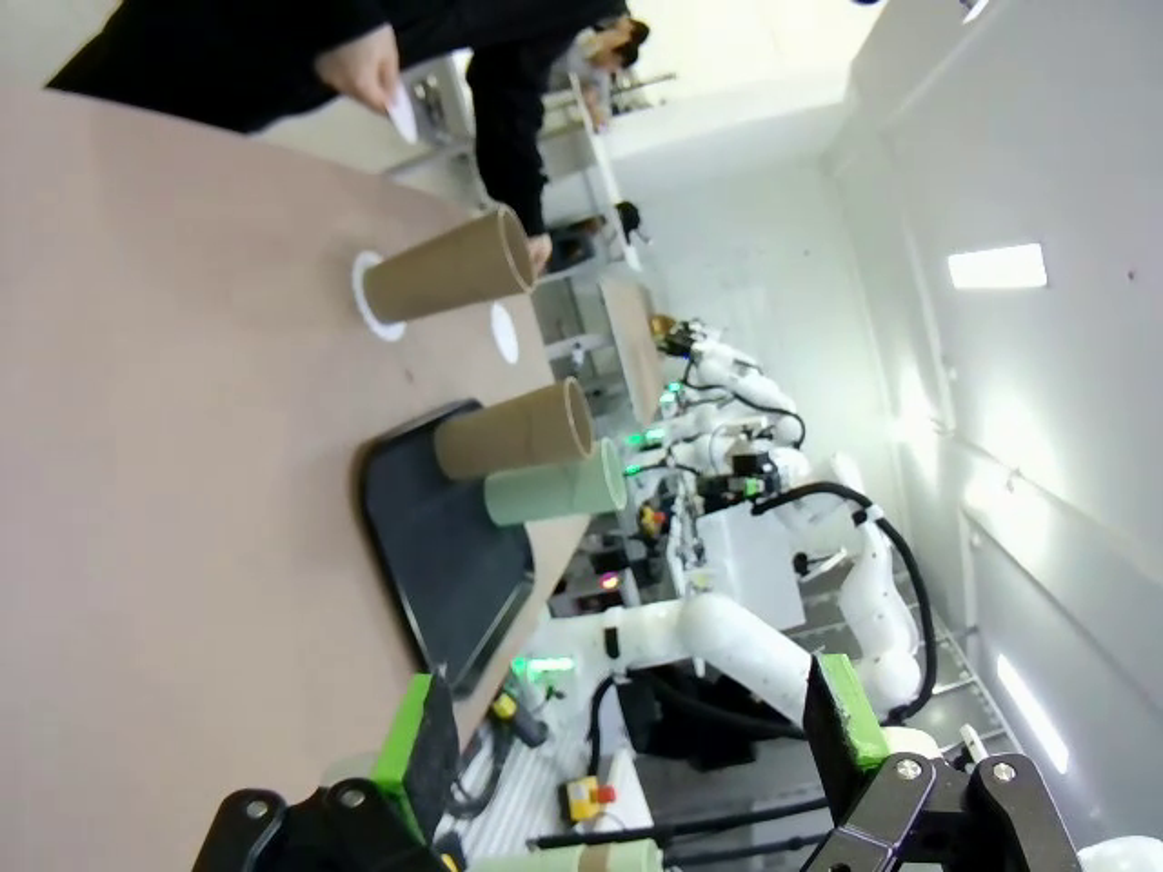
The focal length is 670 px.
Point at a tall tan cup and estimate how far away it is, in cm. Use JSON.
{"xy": [475, 264], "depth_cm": 59.1}
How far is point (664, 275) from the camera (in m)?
5.253
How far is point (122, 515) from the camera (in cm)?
30.6
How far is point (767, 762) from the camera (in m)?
3.635
